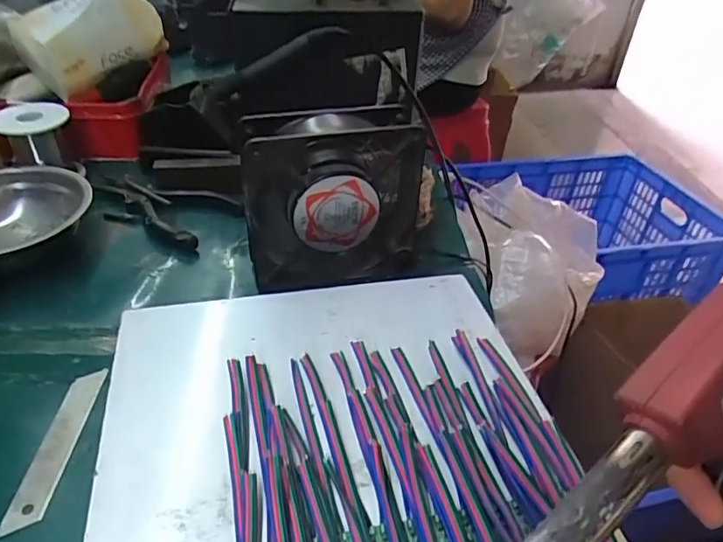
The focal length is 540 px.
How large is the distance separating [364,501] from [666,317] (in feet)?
3.74

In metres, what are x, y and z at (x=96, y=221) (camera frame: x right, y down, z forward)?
(-0.223, -0.042, 0.445)

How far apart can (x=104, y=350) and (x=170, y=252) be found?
0.11 meters

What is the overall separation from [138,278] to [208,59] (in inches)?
18.93

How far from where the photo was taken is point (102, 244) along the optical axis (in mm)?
430

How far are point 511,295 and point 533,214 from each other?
176 millimetres

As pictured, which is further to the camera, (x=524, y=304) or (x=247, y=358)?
(x=524, y=304)

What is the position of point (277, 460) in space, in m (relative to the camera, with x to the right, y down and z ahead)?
(-0.038, 0.086, 0.243)

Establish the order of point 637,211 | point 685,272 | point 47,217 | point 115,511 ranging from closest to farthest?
point 115,511 → point 47,217 → point 685,272 → point 637,211

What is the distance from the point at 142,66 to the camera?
58.4 cm

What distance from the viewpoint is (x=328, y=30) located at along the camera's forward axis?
472 millimetres

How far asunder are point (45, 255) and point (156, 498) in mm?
257

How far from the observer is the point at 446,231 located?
477mm

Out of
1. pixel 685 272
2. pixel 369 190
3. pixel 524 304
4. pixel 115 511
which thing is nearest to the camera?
pixel 115 511

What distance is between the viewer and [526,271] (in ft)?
2.23

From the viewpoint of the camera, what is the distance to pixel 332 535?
0.737 ft

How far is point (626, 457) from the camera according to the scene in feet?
0.63

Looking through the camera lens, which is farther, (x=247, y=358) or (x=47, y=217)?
(x=47, y=217)

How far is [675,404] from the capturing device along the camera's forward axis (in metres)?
0.19

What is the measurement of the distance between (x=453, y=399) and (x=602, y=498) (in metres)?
0.10

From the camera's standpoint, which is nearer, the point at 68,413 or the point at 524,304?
the point at 68,413

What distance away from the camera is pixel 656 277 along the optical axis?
114.4 centimetres

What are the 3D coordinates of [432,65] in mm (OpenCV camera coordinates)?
(168, -492, 1299)
